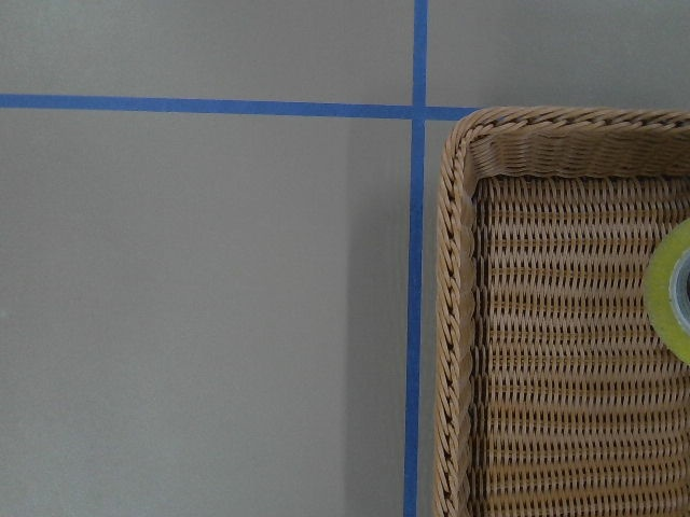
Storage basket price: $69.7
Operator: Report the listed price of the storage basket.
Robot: The storage basket is listed at $69.7.
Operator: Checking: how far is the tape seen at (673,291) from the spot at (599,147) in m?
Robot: 0.104
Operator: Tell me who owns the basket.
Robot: I can't tell who owns the basket from a photo.
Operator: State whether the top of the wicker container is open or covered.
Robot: Its top is open in the part that's in view.
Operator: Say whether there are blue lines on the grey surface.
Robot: Yes, there are.
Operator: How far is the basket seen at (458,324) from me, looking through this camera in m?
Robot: 0.304
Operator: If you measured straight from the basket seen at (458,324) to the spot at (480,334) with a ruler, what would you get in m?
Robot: 0.060
